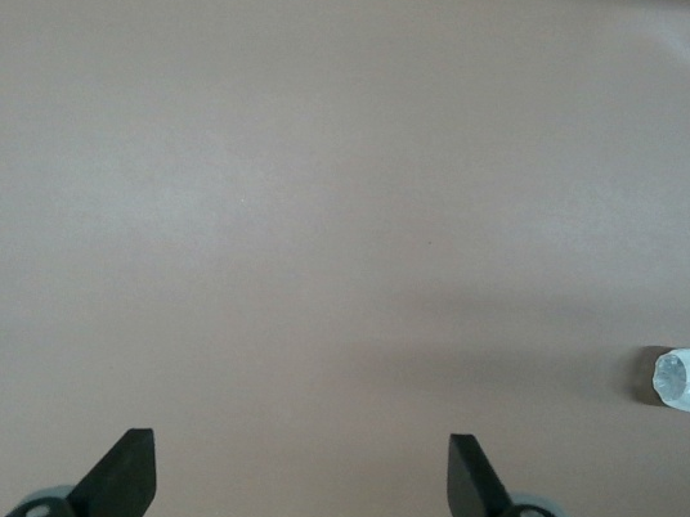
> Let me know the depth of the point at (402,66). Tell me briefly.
The point at (402,66) appears at a camera distance of 0.631 m.
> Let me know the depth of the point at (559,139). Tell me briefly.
The point at (559,139) appears at a camera distance of 0.637 m.
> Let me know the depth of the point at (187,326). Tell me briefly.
The point at (187,326) appears at a camera distance of 0.630 m.
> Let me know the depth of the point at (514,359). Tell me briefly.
The point at (514,359) appears at a camera distance of 0.640 m.
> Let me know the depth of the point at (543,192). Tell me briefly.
The point at (543,192) appears at a camera distance of 0.637 m.
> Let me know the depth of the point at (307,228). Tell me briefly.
The point at (307,228) appears at a camera distance of 0.631 m.
